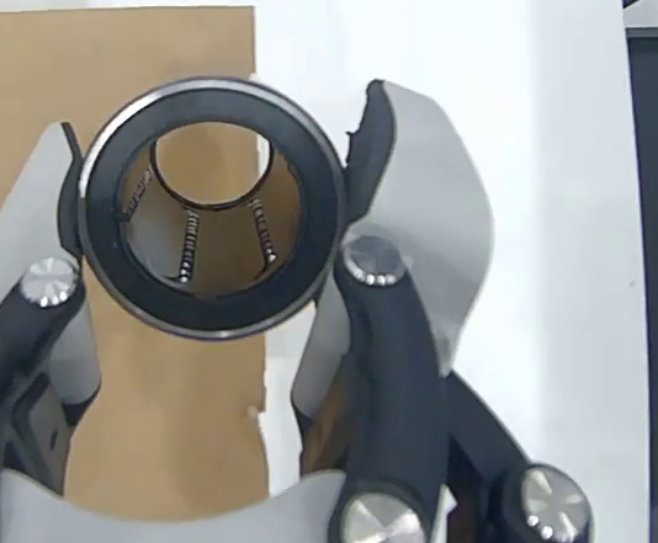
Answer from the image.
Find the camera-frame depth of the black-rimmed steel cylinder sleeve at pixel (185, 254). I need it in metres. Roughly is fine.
0.12 metres.

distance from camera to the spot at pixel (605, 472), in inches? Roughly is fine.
16 inches.

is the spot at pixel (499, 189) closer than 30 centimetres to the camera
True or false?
False.

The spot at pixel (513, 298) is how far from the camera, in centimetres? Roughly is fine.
40 centimetres.

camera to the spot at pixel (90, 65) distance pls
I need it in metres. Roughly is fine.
0.20 metres.

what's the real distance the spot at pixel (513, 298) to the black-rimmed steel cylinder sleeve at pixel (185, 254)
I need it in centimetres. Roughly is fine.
31 centimetres.

